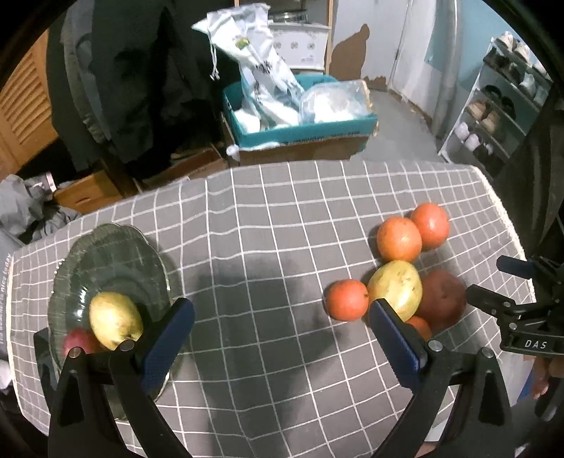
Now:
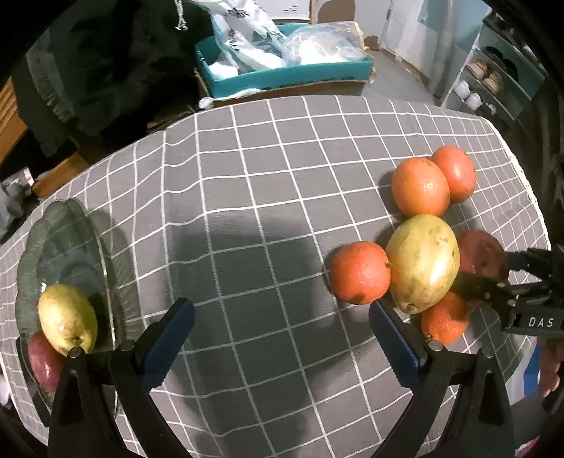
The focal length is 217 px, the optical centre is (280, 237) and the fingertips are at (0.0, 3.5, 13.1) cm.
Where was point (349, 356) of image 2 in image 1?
[338, 359]
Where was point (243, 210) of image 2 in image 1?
[268, 253]
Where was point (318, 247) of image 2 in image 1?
[319, 282]
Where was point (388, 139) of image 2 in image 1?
[380, 197]
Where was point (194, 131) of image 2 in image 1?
[231, 185]
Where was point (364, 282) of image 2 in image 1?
[349, 307]
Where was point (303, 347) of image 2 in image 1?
[306, 350]
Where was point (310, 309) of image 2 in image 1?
[312, 323]
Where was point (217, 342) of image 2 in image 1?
[247, 341]
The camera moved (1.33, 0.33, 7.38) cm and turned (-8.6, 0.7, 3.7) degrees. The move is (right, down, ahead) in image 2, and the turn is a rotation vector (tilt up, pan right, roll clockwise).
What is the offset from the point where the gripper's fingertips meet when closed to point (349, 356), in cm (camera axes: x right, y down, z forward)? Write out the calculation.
Same point in image 1: (338, 359)
Lens distortion: too large to triangulate
Depth ≈ 14.0 cm
Right of the camera ≈ 5.2 cm
Down from the camera ≈ 9.0 cm
From the fingertips = (right, down, depth) - fingertips = (5.2, 9.0, 14.0) - (0.0, 3.5, 13.1) = (5.2, 5.5, 0.9) cm
Would the fingertips close on that exact spot? no
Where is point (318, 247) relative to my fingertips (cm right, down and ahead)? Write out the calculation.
Same point in image 1: (319, 282)
Lens distortion: small
Corrected for the turn = (319, 282) rotated by (8.6, -0.7, -3.7) degrees = (317, 246)
Disparity in x = 317 - 318 = -1 px, too small to triangulate
Depth ≈ 17.0 cm
Right of the camera = (x - centre x) * depth / focal length = (318 - 280) * 17.0 / 217 = 3.0 cm
Down from the camera = (y - centre y) * depth / focal length = (247 - 237) * 17.0 / 217 = 0.8 cm
From the fingertips = (right, down, depth) - fingertips = (3.0, 0.8, 17.0) - (0.0, 3.5, 13.1) = (3.0, -2.7, 3.9) cm
Would the fingertips close on that exact spot? no
